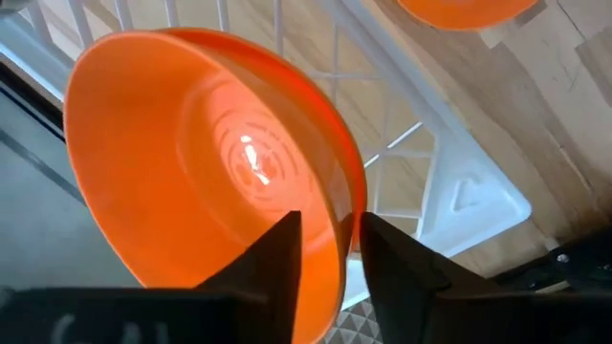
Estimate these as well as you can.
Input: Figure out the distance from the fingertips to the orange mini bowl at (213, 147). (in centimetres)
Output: 7.9 centimeters from the fingertips.
